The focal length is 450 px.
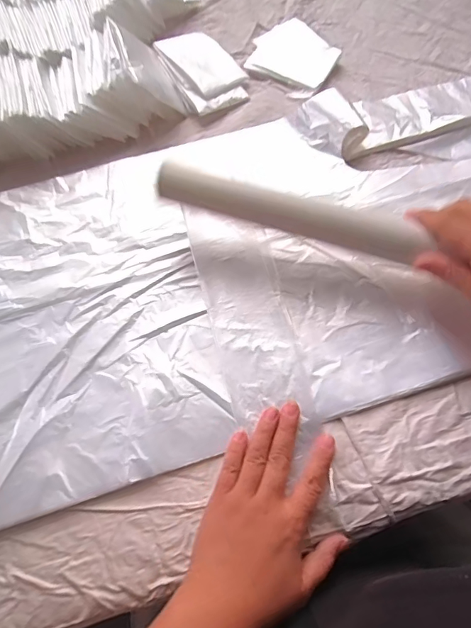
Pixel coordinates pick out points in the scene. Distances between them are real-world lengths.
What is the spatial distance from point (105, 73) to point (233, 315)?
280 mm

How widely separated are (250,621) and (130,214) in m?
0.344

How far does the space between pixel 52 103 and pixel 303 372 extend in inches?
14.14

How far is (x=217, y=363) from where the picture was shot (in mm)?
372

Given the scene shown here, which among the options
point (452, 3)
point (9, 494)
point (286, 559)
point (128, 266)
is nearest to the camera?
point (286, 559)

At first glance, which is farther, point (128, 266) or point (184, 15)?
point (184, 15)

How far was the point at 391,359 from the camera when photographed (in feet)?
1.208

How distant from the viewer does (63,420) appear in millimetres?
358

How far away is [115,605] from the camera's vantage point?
31.9 cm

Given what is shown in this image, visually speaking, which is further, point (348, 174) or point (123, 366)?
point (348, 174)

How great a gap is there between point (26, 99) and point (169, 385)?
31.4cm

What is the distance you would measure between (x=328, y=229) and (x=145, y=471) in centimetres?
24.4

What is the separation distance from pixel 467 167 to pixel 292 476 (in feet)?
1.106

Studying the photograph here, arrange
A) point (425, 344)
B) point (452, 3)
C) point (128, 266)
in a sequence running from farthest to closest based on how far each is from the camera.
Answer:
point (452, 3)
point (128, 266)
point (425, 344)

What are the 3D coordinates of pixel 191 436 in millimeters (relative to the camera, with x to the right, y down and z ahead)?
(-35, 96, 350)

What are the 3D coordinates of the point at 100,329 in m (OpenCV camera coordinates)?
(-0.118, 0.014, 0.388)

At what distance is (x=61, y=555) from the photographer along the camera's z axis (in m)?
0.327

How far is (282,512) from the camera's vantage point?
0.314 m

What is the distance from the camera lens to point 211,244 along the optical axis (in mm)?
416

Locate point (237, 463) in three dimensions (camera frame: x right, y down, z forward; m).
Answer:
(0.002, 0.112, 0.332)

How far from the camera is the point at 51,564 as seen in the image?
32.5 centimetres

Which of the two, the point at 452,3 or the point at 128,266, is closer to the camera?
the point at 128,266

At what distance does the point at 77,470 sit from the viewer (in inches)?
13.39
